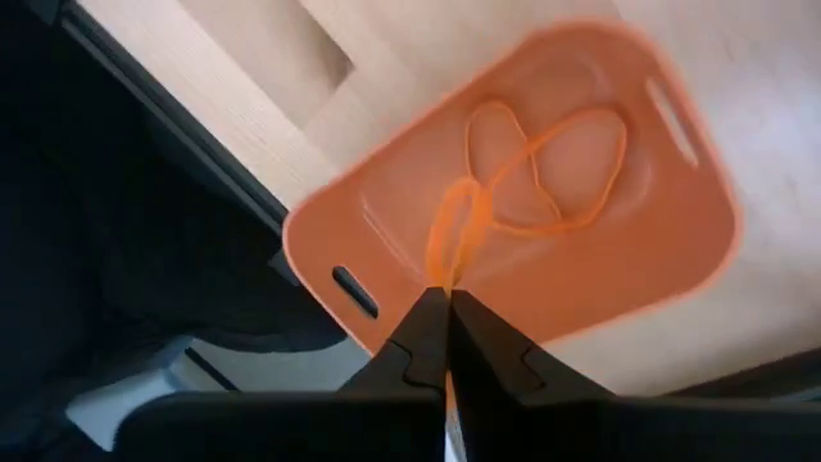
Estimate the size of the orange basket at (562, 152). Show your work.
Actual span ≈ 15.5 cm
Edge pixels: (363, 345), (690, 106)
Span in the image = √((690 - 363)² + (345 - 106)²) = 405 px
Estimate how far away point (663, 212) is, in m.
0.166
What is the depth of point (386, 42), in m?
0.183
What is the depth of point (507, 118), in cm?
18.1
